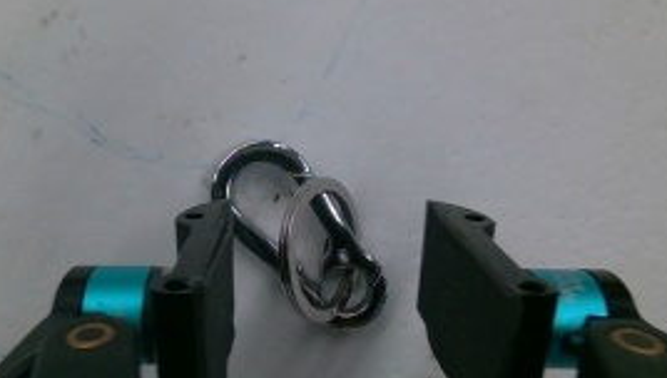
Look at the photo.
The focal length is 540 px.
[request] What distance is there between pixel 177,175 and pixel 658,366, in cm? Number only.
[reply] 9
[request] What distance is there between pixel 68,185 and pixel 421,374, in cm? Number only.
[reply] 9
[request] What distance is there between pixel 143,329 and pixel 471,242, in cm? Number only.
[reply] 5
